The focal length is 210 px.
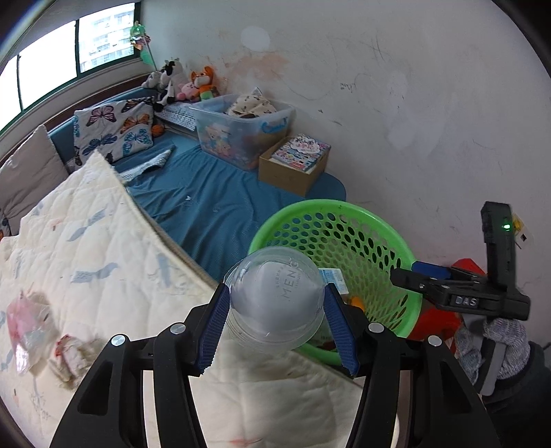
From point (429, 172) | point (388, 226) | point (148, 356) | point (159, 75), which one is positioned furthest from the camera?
point (159, 75)

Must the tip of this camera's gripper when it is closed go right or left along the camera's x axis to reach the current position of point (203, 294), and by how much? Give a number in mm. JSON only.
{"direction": "left", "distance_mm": 72}

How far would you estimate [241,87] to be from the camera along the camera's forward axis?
0.940m

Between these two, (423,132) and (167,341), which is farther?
(423,132)

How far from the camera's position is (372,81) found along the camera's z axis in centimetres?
56.1

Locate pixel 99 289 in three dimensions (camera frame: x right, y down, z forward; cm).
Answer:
(-21.1, 6.7, 18.4)

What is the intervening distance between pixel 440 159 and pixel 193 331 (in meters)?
0.864

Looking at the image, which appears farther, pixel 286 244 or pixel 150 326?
pixel 286 244

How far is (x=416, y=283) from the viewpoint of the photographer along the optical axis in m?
0.162

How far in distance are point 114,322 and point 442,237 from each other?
1.054m

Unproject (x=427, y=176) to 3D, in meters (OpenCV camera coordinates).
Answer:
(0.586, -0.221, 0.636)

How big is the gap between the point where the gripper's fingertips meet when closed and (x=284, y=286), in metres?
0.007

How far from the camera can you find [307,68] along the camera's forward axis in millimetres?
677

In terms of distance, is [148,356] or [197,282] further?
[197,282]

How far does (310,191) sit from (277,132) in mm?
291

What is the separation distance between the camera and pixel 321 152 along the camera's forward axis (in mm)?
822

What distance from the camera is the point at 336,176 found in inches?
36.40

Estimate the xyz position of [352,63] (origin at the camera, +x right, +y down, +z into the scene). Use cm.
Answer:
(29.0, -63.7, 55.7)

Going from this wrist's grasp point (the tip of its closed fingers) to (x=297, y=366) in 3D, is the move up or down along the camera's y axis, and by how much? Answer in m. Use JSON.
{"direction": "down", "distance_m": 0.084}

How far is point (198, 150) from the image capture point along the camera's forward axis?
0.992 m

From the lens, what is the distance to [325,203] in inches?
14.22

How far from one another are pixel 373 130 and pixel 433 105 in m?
0.275

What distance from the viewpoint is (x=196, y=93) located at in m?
1.016

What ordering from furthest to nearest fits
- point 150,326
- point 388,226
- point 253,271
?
point 388,226, point 150,326, point 253,271

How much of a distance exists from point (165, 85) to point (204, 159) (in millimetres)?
799

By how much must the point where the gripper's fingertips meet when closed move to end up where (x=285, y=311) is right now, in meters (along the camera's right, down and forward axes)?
(0.007, 0.013, -0.006)
